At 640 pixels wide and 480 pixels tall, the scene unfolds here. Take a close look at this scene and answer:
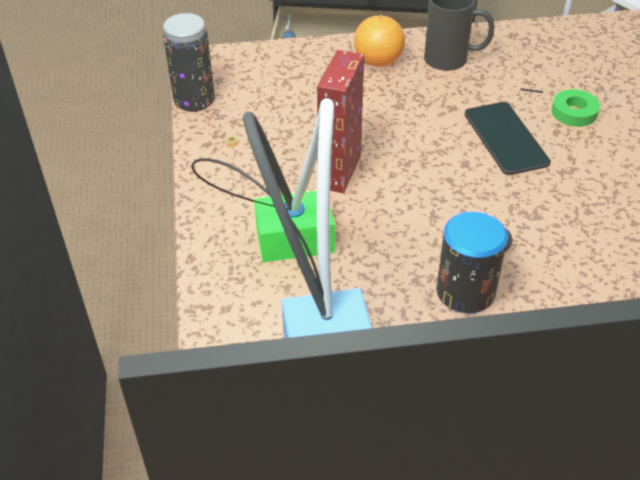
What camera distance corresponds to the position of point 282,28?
2.80 meters

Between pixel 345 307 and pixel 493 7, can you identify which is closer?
pixel 345 307

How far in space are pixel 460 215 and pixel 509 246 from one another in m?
0.12

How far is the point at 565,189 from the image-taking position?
1217mm

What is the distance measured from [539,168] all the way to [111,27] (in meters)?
2.31

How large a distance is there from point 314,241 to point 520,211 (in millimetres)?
294

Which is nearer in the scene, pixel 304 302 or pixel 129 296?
pixel 304 302

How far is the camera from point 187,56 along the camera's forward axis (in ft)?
4.16

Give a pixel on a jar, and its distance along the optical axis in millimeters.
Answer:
(189, 62), 1274 millimeters

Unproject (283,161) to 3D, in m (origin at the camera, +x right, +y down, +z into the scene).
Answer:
(-0.053, -0.114, 1.264)

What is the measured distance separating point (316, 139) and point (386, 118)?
0.42m

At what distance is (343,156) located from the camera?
1.17 meters

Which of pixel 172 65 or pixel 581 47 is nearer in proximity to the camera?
pixel 172 65

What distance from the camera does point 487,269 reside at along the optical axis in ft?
3.29

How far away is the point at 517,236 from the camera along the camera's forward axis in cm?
115.5

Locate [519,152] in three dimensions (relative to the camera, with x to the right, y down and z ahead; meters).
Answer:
(0.289, -0.127, 1.260)

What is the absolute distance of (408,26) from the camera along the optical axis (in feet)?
9.18

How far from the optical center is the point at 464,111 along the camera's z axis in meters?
1.34

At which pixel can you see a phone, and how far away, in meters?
(507, 138), 1.283 meters
